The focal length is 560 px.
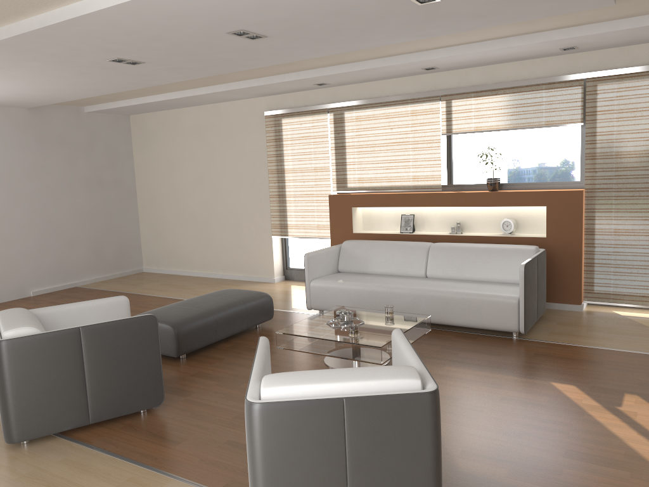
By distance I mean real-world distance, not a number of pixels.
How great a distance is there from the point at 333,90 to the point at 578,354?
4149 mm

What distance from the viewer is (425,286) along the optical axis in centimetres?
526

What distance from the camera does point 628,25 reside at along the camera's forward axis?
4465mm

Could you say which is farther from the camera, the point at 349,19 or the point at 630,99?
the point at 630,99

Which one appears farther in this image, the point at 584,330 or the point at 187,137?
the point at 187,137

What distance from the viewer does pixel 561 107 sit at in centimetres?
552

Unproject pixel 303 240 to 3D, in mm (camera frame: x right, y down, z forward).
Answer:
(-283, -48, 7718)

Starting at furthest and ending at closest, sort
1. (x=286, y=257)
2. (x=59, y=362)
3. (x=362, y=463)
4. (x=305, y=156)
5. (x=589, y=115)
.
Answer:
(x=286, y=257), (x=305, y=156), (x=589, y=115), (x=59, y=362), (x=362, y=463)

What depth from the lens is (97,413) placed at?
3.42 meters

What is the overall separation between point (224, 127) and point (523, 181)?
4.09 m

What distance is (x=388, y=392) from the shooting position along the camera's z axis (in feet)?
7.01

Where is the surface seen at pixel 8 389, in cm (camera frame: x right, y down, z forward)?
(-177, 81, 315)

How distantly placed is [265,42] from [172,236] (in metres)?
5.01

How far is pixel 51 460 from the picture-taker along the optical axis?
309 centimetres

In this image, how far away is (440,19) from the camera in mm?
3926

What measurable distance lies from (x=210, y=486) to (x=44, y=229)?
20.2 feet

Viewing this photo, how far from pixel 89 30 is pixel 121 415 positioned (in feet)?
8.29

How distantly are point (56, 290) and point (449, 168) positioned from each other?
18.4 feet

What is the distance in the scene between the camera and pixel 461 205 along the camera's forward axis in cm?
610

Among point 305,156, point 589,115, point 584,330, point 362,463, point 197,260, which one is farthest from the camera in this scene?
point 197,260

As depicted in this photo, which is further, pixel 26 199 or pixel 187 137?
pixel 187 137

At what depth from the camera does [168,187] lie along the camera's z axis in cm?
865

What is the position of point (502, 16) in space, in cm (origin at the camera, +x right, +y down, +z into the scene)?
(124, -158, 392)
